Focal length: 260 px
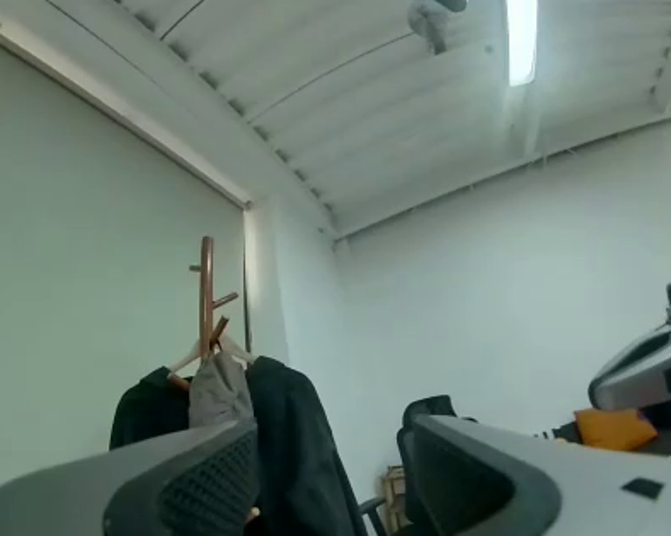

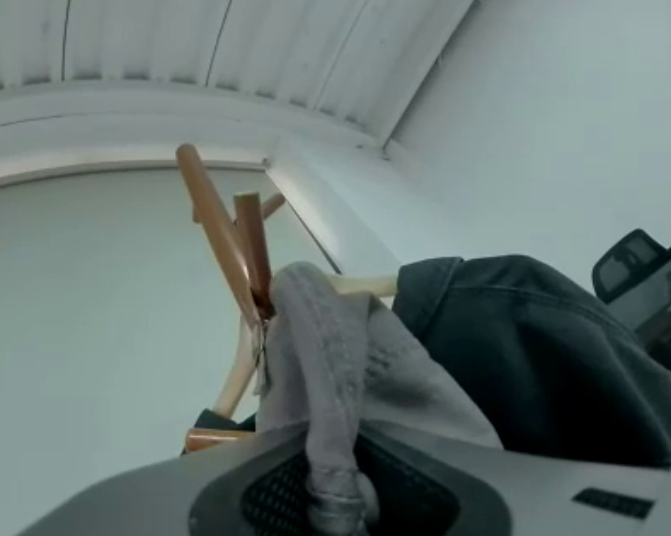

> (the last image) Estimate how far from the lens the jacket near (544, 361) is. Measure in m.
0.17 m from the camera.
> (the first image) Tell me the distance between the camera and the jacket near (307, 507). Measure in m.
Approximately 0.38 m.
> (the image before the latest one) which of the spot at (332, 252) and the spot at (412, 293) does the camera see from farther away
The spot at (332, 252) lies farther out.
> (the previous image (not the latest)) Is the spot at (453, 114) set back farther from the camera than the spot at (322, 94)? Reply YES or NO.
YES
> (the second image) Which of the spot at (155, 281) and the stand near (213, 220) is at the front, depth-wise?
the stand near (213, 220)
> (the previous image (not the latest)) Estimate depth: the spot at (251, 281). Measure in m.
1.52 m, roughly.
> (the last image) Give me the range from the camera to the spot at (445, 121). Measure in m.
Roughly 1.71 m.
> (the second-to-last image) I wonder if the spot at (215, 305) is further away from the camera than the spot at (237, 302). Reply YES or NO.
NO
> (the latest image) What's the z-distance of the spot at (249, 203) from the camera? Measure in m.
0.15 m, roughly.
